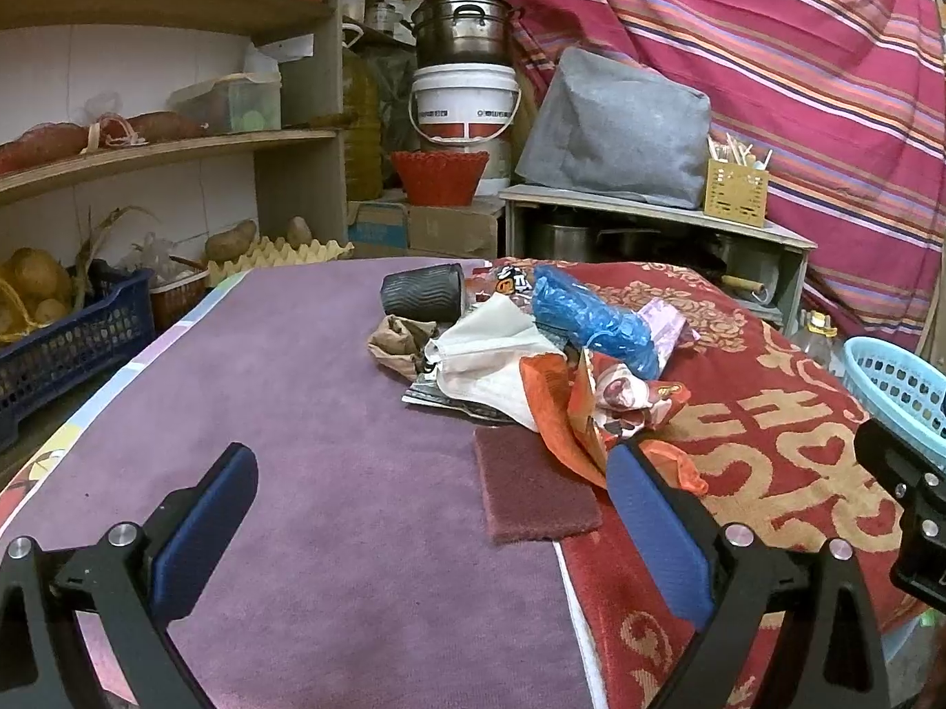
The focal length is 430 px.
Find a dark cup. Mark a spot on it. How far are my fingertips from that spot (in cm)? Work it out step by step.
Where the fingertips would meet: at (428, 438), depth ≈ 13.1 cm
Dark cup: at (423, 294), depth ≈ 40.4 cm
Forward = object depth - fingertip depth = 40.4 - 13.1 = 27.3 cm
Right of the fingertips ≈ -0.6 cm
Down from the fingertips ≈ -6.6 cm
Straight-line distance = √(forward² + right² + down²) = √(27.3² + (-0.6)² + (-6.6)²) = 28.1 cm
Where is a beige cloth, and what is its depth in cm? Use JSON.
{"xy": [396, 344], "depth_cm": 32.3}
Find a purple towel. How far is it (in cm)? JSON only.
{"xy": [358, 627], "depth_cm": 14.5}
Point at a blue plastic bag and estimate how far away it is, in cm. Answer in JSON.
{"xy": [568, 307], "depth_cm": 31.4}
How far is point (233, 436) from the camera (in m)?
0.262
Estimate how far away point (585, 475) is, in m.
0.201
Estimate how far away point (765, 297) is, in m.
0.799
